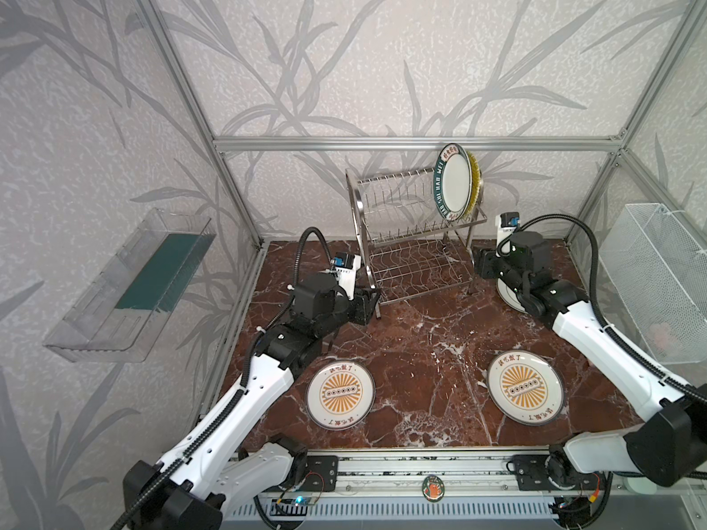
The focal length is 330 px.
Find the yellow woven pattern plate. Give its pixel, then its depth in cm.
(477, 188), 80.8 cm
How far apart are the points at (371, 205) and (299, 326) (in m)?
0.69
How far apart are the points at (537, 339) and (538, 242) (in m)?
0.50
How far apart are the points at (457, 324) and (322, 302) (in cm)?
56.4
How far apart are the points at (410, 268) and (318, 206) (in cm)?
40.4
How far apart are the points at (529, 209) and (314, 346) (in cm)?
96.3
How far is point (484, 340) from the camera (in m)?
0.98
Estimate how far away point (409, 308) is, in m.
1.05
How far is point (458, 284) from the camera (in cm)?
104.3
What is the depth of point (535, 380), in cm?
89.3
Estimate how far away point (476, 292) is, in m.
1.09
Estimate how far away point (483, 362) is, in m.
0.93
